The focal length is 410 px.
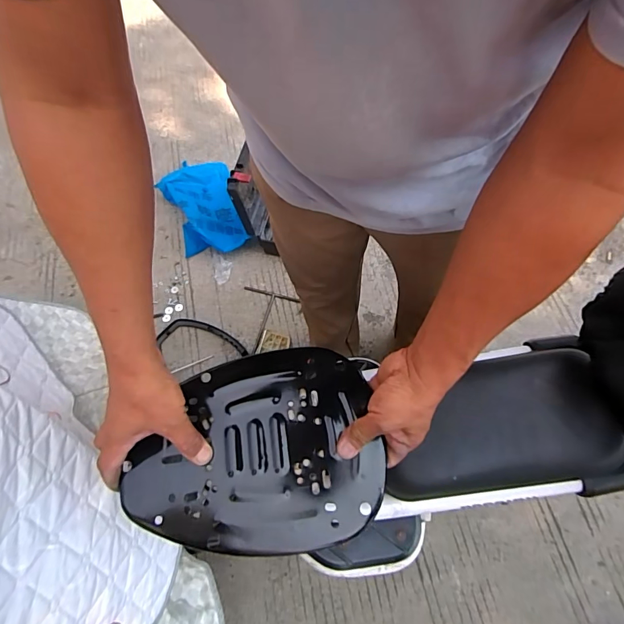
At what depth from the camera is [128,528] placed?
59.7cm

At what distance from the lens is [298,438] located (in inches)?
18.56

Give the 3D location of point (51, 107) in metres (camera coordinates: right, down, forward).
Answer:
(-0.178, -0.140, 0.280)

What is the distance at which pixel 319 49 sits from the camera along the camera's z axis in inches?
9.35

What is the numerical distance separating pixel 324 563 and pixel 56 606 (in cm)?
44.7

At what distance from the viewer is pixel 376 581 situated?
3.183 ft

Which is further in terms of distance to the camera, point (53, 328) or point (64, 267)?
point (64, 267)

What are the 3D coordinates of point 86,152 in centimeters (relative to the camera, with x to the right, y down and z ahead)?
(-16.8, -11.9, 30.5)

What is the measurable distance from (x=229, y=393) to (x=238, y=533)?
0.150 meters

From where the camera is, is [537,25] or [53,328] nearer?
[537,25]

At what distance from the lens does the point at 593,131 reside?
23.2 cm

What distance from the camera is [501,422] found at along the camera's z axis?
52.3 cm

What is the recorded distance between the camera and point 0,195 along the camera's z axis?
4.651ft

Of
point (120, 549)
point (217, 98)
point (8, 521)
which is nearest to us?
point (8, 521)

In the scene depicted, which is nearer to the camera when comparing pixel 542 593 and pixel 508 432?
pixel 508 432

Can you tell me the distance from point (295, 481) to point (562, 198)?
1.206 feet

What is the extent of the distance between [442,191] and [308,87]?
0.228 meters

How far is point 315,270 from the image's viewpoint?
2.349 ft

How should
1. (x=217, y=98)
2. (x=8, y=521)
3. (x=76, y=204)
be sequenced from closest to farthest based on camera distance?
(x=76, y=204) < (x=8, y=521) < (x=217, y=98)

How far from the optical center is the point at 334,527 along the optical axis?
16.93 inches

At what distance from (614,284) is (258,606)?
974mm

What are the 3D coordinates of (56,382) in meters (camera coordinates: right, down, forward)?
(-0.478, 0.132, 0.767)

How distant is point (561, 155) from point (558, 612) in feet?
3.719
